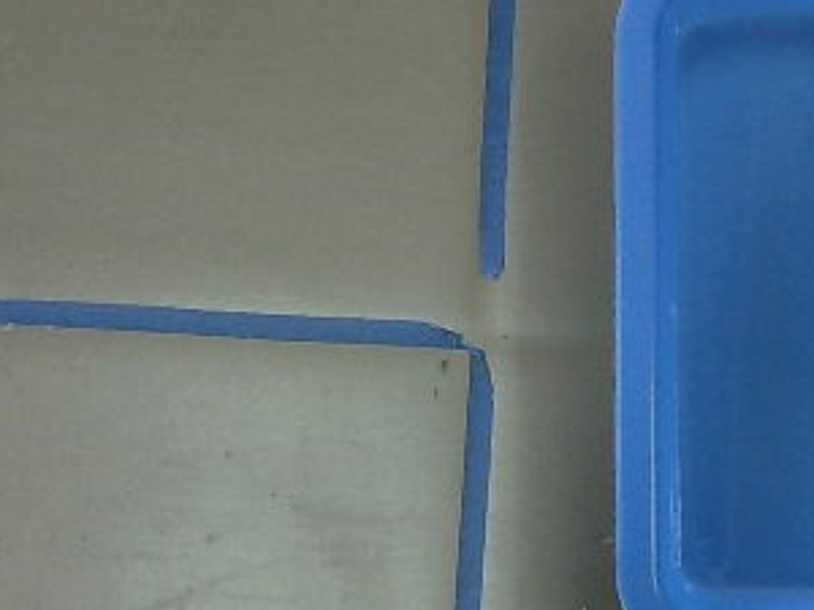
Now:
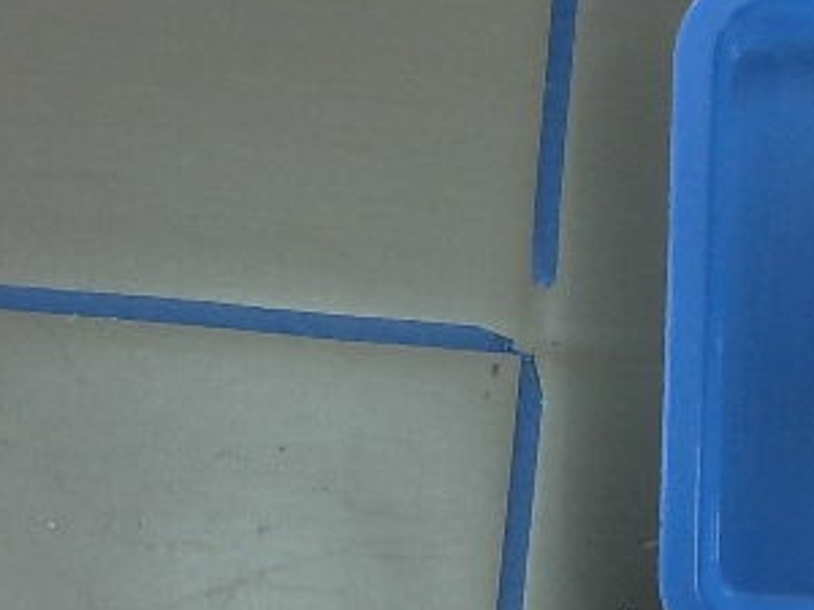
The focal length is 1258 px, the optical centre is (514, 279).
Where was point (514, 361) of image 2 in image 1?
[463, 357]
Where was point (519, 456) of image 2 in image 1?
[472, 455]
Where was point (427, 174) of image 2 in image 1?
[367, 166]
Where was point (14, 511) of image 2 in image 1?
out of view
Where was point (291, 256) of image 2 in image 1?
[230, 255]
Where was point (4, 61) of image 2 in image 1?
out of view
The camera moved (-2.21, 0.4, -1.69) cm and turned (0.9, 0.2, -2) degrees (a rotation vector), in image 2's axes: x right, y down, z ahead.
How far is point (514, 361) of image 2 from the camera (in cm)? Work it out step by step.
In image 1: (463, 357)
Lens distortion: small
With the camera's turn undone = (463, 357) rotated by (-0.9, -0.2, 2) degrees = (456, 375)
Shift in x = 456 − 514 = -58 px
Pixels from centre = 456 − 514 = -58 px
Depth = (focal length × move right − pixels from centre × move ahead) / shift = (1258 × (-2.21) − (-58) × (-1.69)) / (-58) = (-2780.18 − 98.02) / (-58) = -2878.2 / (-58) = 49.6 cm
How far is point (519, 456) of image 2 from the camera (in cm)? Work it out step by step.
In image 1: (472, 455)
Lens distortion: small
With the camera's turn undone = (472, 455) rotated by (-0.9, -0.2, 2) degrees = (461, 474)
Shift in x = 461 − 519 = -58 px
Pixels from centre = 461 − 514 = -53 px
Depth = (focal length × move right − pixels from centre × move ahead) / shift = (1258 × (-2.21) − (-53) × (-1.69)) / (-58) = (-2780.18 − 89.57) / (-58) = -2869.75 / (-58) = 49.5 cm
